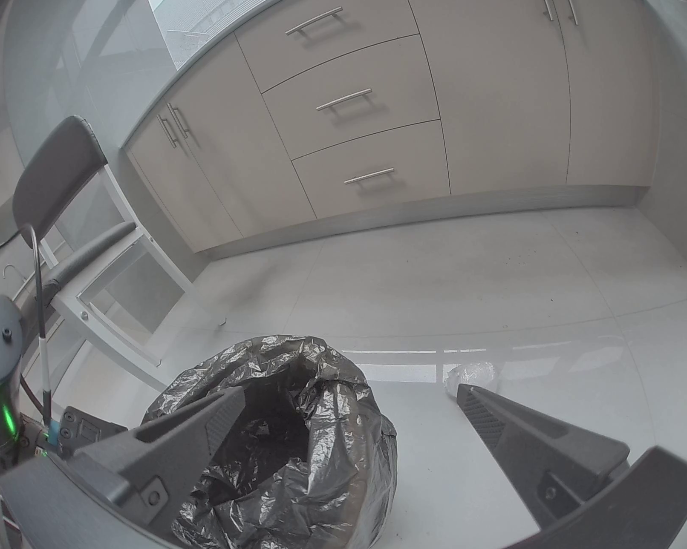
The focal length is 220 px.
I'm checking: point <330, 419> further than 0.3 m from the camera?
No.

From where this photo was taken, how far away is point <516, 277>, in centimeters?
The depth is 44.5 cm.

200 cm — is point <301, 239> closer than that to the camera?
Yes.

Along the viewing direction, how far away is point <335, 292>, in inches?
I'd say 24.8 in.

